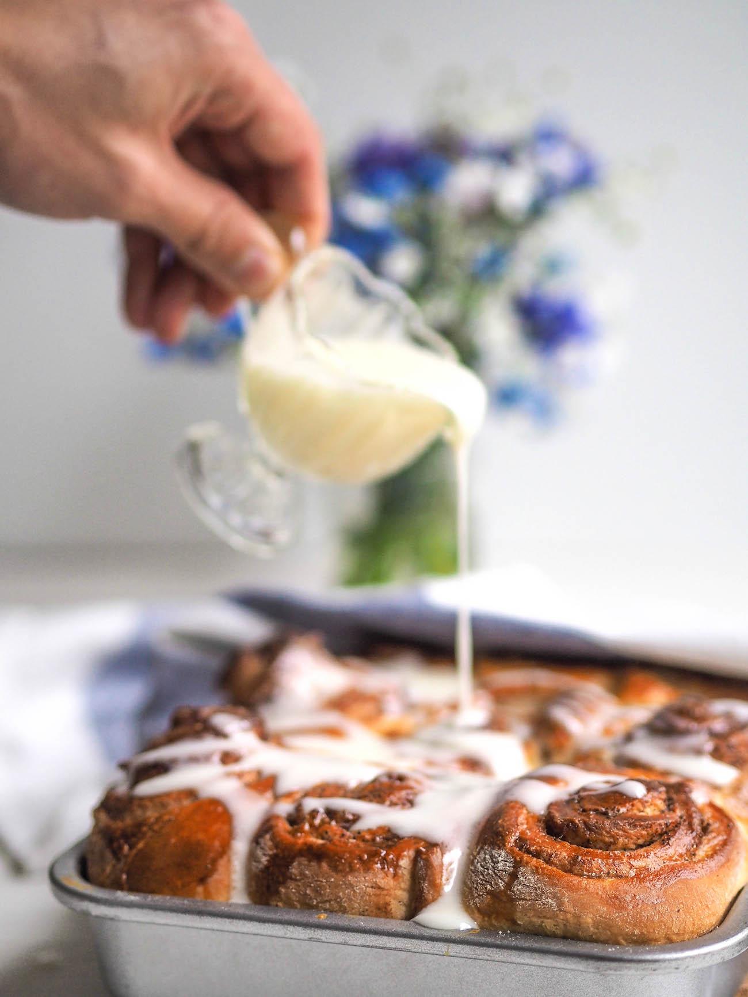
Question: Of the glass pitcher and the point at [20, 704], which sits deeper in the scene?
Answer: point at [20, 704]

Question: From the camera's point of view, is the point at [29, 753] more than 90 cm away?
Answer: no

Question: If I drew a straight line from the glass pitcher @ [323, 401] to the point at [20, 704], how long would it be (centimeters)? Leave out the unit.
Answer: 20.7

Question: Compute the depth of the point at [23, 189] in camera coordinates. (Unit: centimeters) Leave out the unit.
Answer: 55.0

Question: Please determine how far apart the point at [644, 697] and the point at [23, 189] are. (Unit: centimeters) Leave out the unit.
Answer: 28.9

